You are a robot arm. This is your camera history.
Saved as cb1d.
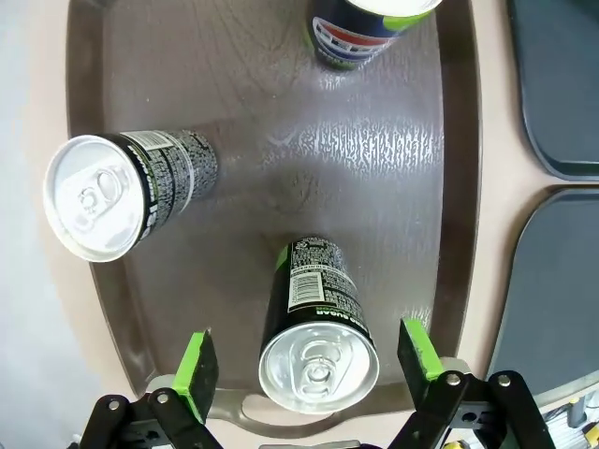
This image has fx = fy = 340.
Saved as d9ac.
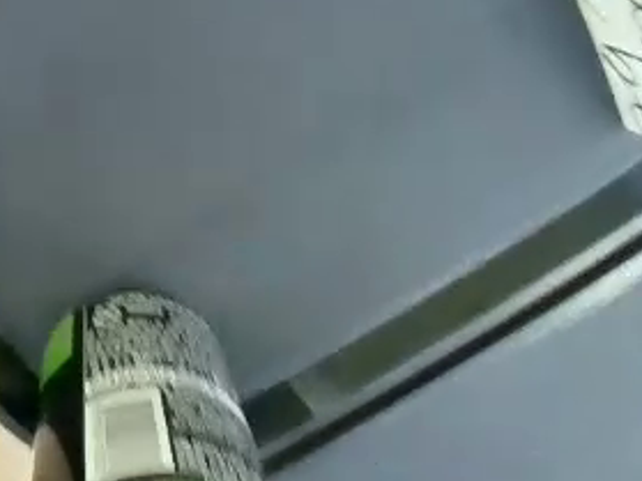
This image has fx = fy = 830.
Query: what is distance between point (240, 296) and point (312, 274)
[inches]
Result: 0.8 inches
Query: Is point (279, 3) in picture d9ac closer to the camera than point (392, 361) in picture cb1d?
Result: yes
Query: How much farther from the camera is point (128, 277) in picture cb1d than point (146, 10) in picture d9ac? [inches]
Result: 1.7 inches
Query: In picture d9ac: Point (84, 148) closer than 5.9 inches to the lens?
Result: no
